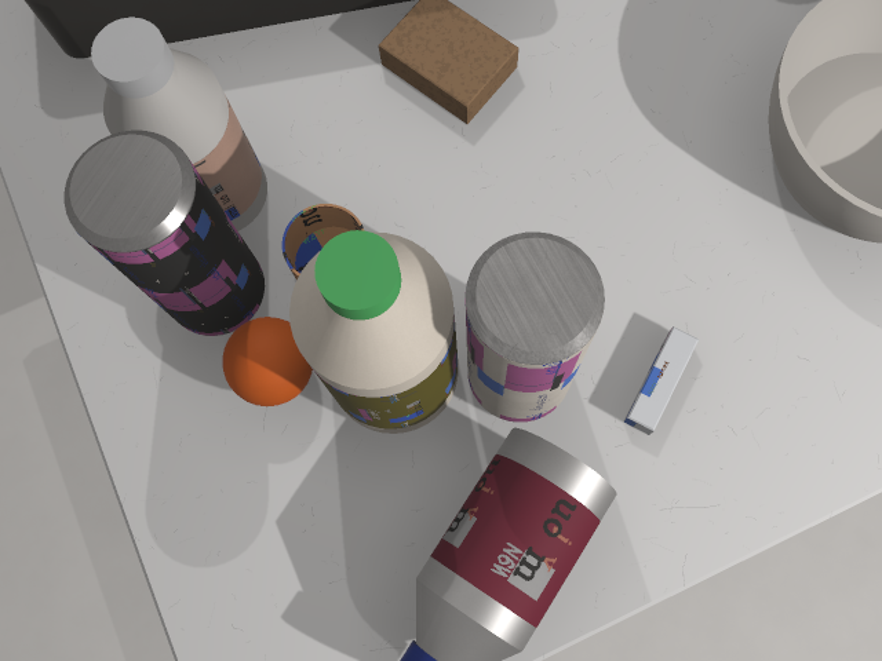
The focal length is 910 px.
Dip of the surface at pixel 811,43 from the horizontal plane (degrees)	77°
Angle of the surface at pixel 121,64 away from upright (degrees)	90°
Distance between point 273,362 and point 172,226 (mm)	97 mm
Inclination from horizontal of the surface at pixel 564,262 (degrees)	0°
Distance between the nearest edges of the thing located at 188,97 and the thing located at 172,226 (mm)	5 mm
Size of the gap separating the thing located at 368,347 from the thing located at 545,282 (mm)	5 mm
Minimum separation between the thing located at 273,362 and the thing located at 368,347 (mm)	5 mm
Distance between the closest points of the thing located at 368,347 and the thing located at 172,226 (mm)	46 mm
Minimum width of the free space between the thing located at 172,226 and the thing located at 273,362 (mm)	8 mm
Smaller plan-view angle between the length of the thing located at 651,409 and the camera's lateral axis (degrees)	61°
